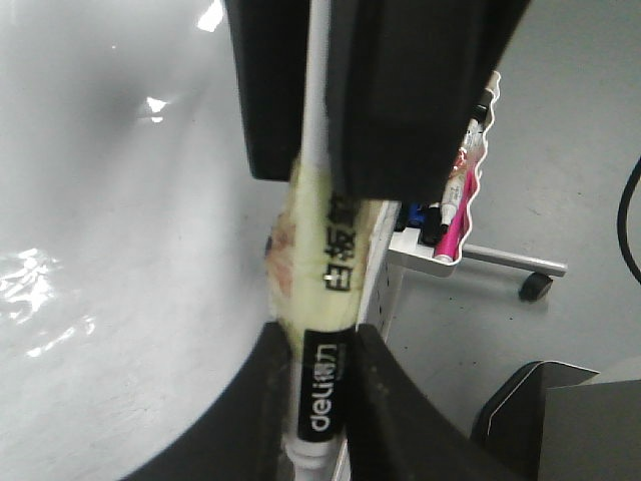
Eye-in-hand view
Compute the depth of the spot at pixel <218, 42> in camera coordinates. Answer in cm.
19.5
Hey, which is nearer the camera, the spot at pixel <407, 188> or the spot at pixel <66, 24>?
spot at pixel <407, 188>
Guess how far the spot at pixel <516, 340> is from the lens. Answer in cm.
111.0
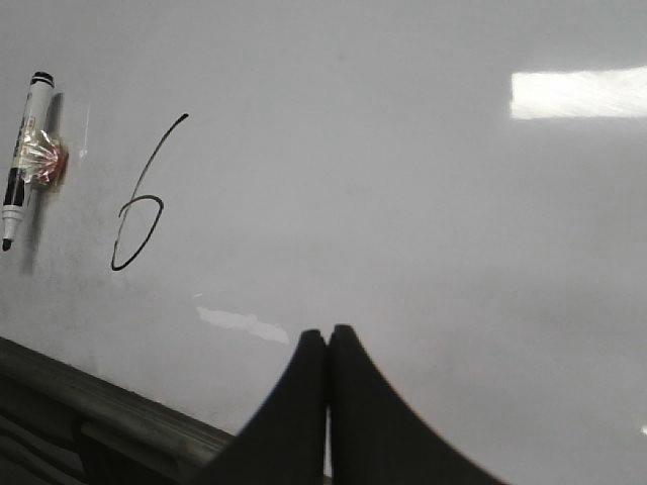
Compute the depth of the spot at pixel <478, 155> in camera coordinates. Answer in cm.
22.7
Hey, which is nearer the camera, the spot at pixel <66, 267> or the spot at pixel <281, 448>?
spot at pixel <281, 448>
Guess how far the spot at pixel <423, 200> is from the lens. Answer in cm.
23.4
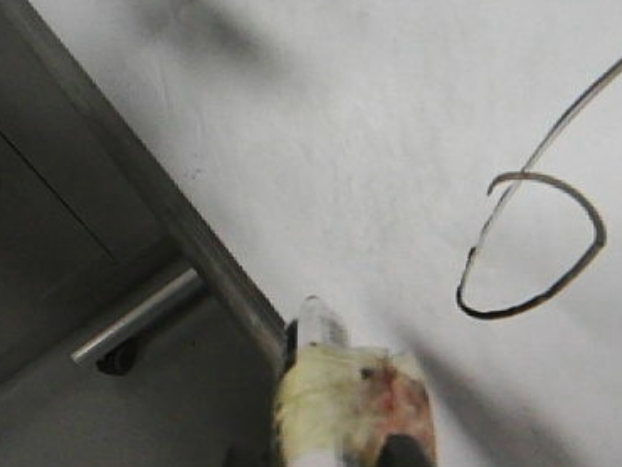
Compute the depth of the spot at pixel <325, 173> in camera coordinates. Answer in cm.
29.2
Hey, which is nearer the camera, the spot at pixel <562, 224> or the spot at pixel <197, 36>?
spot at pixel <562, 224>
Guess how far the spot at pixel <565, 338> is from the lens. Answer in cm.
21.7
